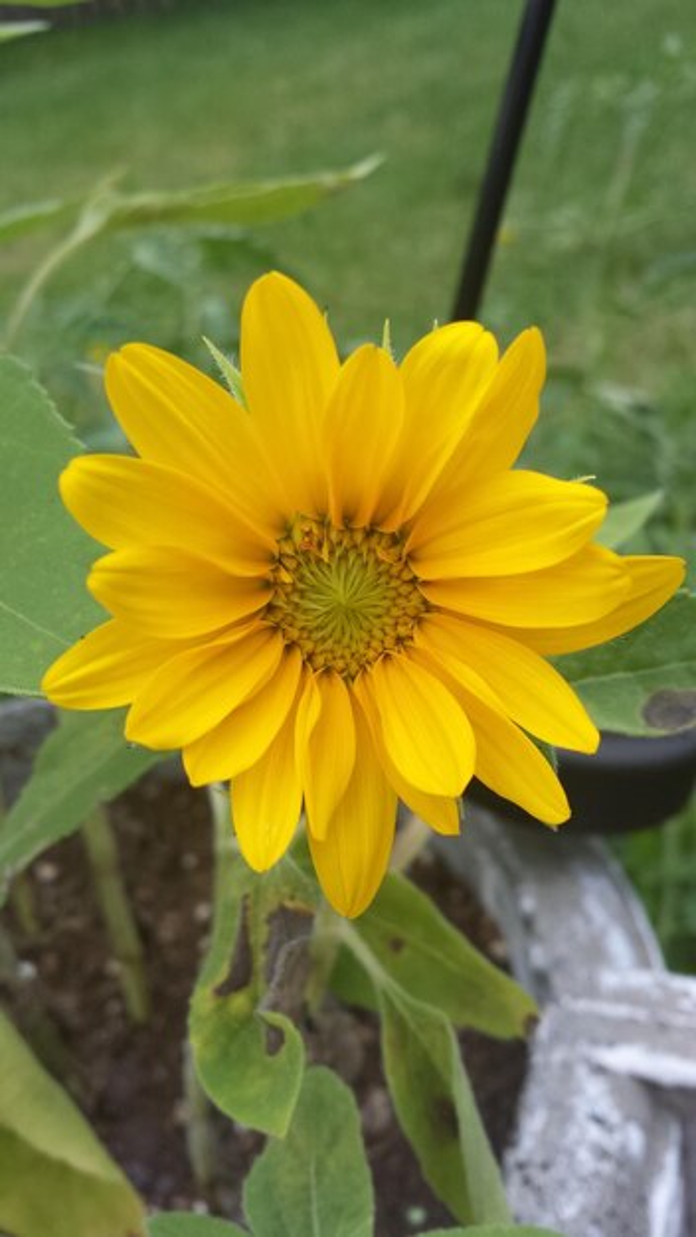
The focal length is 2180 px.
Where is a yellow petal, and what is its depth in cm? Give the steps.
Pixel: (289, 382)
Edge pixels: (275, 271), (307, 512)
Apparent size = sqrt((307 - 275)^2 + (512 - 271)^2) = 243 px
Real size: about 4.6 cm
Depth = focal length * real size / apparent size = 2180 * 4.6 / 243 = 41.3 cm
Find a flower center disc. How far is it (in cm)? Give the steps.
Pixel: (343, 595)
Edge pixels: (283, 538), (400, 647)
Apparent size = sqrt((400 - 283)^2 + (647 - 538)^2) = 160 px
Real size: about 3.2 cm
Depth = focal length * real size / apparent size = 2180 * 3.2 / 160 = 43.6 cm
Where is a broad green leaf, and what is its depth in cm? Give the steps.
Pixel: (242, 996)
Edge pixels: (230, 826), (246, 1123)
Apparent size = sqrt((246 - 230)^2 + (1123 - 826)^2) = 297 px
Real size: about 6.5 cm
Depth = focal length * real size / apparent size = 2180 * 6.5 / 297 = 47.7 cm
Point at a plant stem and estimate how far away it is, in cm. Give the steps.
Pixel: (117, 913)
Edge pixels: (93, 813), (143, 1020)
Apparent size = sqrt((143 - 93)^2 + (1020 - 813)^2) = 213 px
Real size: about 6.2 cm
Depth = focal length * real size / apparent size = 2180 * 6.2 / 213 = 63.5 cm
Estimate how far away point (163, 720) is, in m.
0.405
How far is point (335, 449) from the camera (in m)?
0.415
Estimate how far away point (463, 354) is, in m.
0.403
